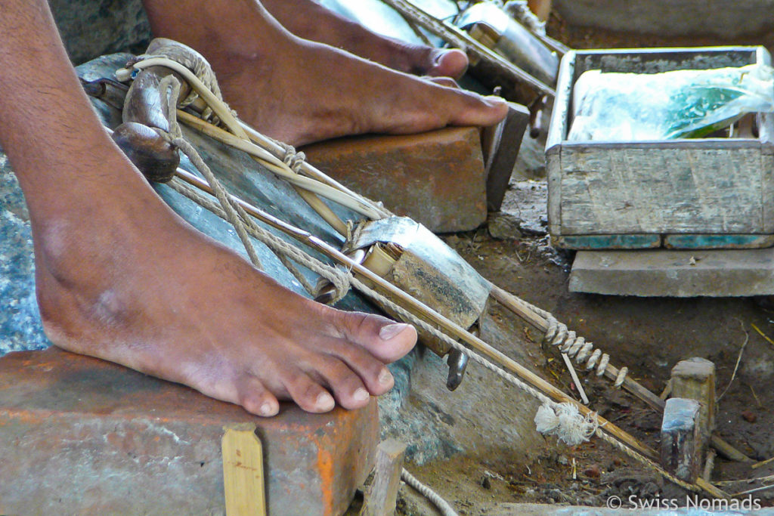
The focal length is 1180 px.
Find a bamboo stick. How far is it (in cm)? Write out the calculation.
Pixel: (428, 312)
Opposite edges: (178, 172), (657, 455)
Size in the image = √((657 - 178)² + (455 - 172)²) = 556 px
Physical size ≈ 39.0 cm
Depth = focal length × physical size / size in the image = 1180 × 39.0 / 556 = 82.8 cm
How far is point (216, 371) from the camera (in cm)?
65.7
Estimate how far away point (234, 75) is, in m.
1.022
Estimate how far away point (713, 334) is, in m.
1.053
